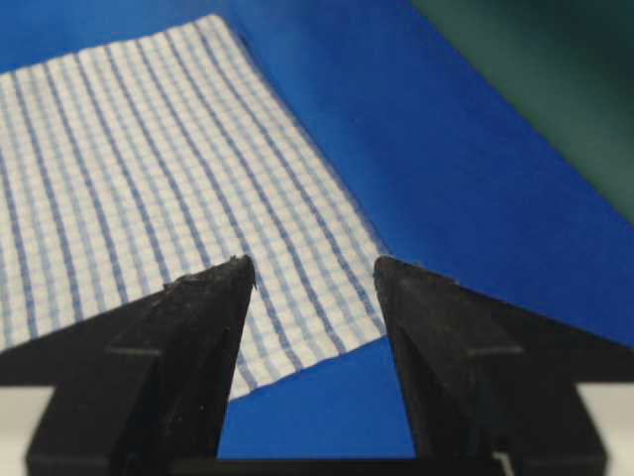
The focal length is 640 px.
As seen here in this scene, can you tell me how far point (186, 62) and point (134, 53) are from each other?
0.048 m

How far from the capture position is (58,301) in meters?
0.377

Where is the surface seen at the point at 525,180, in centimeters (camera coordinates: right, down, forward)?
(15.2, -4.7, 45.9)

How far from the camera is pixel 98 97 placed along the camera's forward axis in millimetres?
505

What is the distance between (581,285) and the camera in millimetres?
399

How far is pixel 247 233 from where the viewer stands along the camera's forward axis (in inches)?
16.35

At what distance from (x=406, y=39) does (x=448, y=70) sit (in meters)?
0.057

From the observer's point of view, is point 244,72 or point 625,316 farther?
point 244,72

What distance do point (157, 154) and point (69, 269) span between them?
4.43 inches

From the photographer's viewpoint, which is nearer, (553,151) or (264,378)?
(264,378)

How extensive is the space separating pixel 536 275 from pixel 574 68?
17.3cm

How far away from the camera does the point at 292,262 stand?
40.1 cm

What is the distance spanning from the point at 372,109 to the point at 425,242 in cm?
14.0

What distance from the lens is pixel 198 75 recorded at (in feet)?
1.730

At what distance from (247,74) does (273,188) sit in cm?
13.7

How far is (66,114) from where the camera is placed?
1.606 feet

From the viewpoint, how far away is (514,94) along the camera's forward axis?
0.516 metres

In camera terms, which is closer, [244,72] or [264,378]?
[264,378]

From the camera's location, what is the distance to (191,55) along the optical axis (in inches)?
21.52

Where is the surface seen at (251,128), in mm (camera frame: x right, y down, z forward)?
(-47, -89, 485)

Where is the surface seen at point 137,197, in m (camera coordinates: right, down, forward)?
(-0.118, -0.033, 0.434)
